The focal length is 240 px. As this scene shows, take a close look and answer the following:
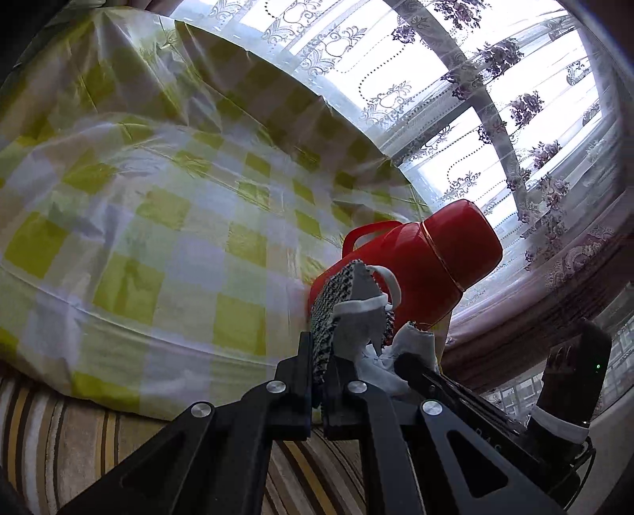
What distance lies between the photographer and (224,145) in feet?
1.279

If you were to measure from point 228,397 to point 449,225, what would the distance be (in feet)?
0.853

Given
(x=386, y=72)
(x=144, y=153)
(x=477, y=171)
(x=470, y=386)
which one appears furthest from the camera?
(x=470, y=386)

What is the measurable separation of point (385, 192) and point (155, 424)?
69.9 centimetres

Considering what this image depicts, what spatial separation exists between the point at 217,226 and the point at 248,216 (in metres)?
0.061

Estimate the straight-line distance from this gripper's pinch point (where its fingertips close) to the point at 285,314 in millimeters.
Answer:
153

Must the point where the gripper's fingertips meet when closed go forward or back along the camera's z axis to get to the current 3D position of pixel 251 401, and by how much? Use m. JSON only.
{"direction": "back", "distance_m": 0.061}

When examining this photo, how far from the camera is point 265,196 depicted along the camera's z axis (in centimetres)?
39.0

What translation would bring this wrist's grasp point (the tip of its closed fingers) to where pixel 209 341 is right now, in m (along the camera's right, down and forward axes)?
(-0.091, 0.025, 0.067)

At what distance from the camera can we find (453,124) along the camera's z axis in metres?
0.597

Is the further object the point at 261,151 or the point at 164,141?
the point at 261,151

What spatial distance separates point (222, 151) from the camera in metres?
0.376

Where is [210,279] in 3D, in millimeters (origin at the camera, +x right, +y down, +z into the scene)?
(-104, 6, 233)

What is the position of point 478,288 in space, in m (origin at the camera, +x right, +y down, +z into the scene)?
(0.932, 0.082, 1.145)

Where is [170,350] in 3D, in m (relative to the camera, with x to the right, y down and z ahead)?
(-0.115, 0.062, 0.169)

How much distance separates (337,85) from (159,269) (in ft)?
2.035

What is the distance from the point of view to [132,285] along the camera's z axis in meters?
0.170

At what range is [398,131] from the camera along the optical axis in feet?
1.959

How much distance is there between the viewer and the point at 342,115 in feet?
1.757

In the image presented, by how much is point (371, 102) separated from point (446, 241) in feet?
1.840

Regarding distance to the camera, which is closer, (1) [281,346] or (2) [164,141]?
(1) [281,346]

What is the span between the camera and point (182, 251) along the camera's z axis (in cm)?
22.6

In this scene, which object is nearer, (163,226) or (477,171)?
(163,226)

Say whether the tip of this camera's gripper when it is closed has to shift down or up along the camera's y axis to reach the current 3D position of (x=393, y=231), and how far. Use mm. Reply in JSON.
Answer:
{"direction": "up", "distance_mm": 83}

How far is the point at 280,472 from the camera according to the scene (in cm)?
14.1

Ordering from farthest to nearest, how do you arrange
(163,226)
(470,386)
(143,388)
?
(470,386)
(163,226)
(143,388)

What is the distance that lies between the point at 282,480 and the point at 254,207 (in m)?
0.341
